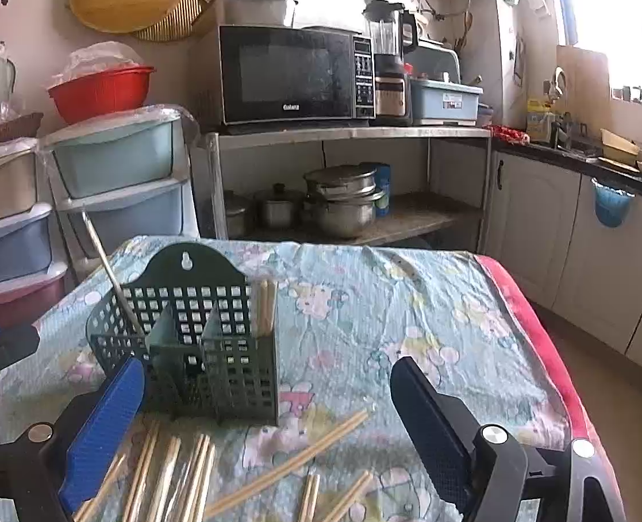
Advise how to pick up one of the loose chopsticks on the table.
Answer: Pinch it gently around the middle
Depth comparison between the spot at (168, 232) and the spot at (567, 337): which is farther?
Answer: the spot at (567, 337)
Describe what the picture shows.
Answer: A kitchen with a cloth-covered table holding a dark green perforated basket and loose chopsticks, with a microwave, pots and storage drawers behind it.
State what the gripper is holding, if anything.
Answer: Nothing, the gripper appears empty
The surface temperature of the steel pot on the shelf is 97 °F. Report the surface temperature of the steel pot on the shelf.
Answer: 97 °F
